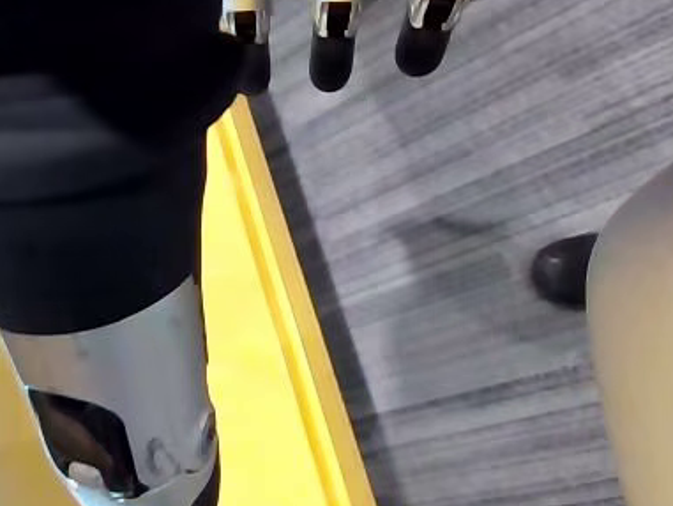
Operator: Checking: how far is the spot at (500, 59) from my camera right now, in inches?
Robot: About 24 in.
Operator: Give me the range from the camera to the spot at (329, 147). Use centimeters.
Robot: About 68 cm.
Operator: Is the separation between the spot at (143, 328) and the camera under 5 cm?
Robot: No.
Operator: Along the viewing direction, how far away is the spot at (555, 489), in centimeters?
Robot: About 59 cm.
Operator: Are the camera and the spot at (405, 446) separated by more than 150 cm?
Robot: No.
